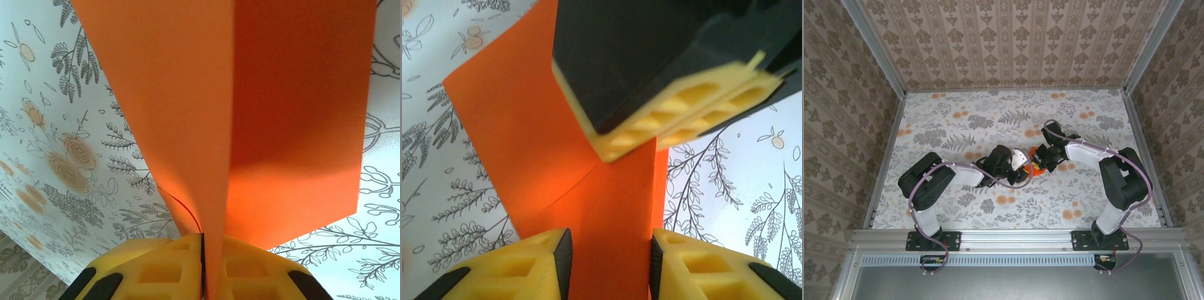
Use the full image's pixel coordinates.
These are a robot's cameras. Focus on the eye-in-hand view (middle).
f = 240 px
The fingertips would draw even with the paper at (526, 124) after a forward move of 4.9 cm.
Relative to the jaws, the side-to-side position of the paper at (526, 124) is 4.2 cm to the left.
